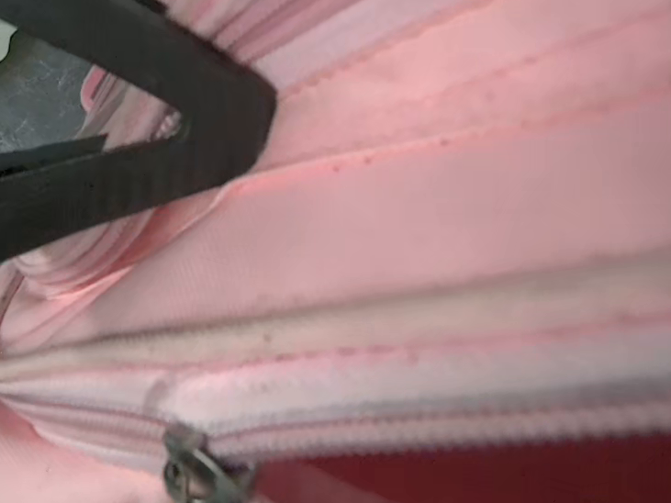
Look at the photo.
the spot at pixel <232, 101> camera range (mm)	95
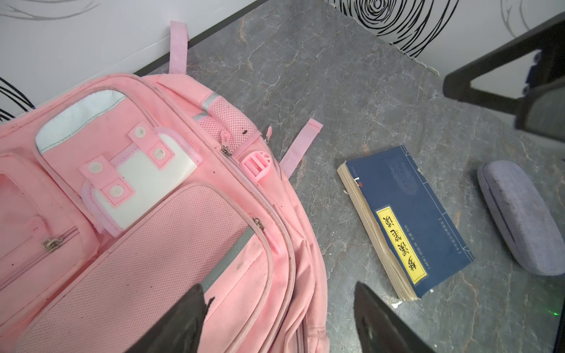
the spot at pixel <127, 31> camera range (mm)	330
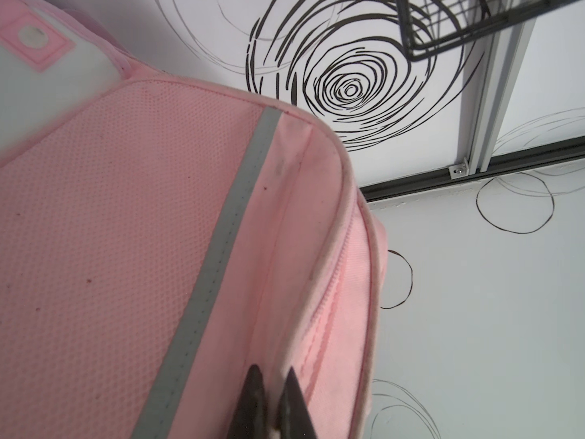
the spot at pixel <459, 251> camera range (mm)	583
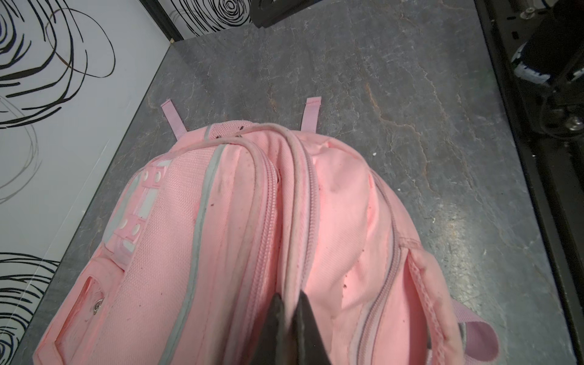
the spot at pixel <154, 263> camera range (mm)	145
